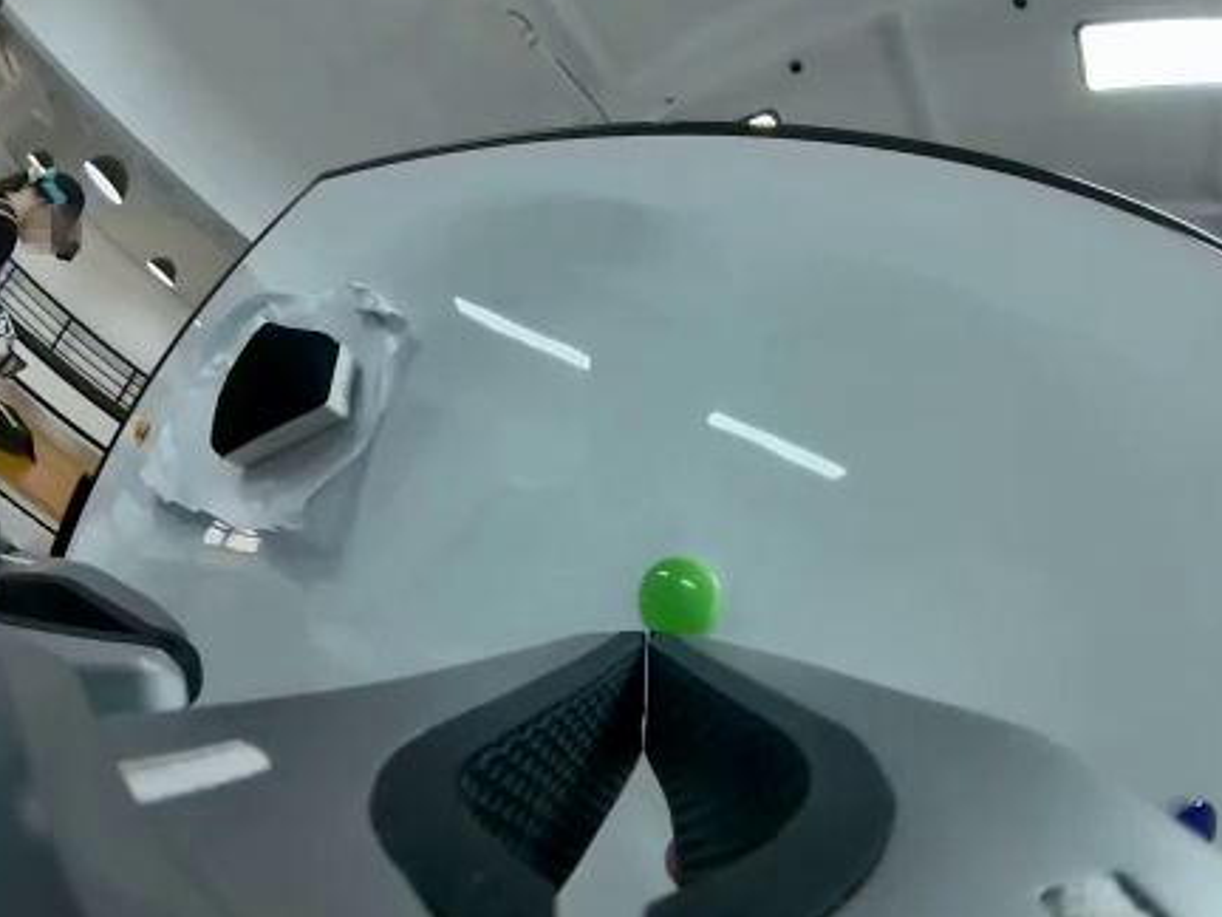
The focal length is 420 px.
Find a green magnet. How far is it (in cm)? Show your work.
Location: (677, 595)
Endpoints: (637, 595), (719, 595)
Size in the image = 719 - 637 = 82 px
Physical size: about 3.0 cm
Distance = focal length * physical size / size in the image = 420 * 3.0 / 82 = 15.4 cm
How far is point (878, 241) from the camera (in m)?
0.224
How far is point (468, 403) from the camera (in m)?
0.221
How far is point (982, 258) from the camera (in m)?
0.205
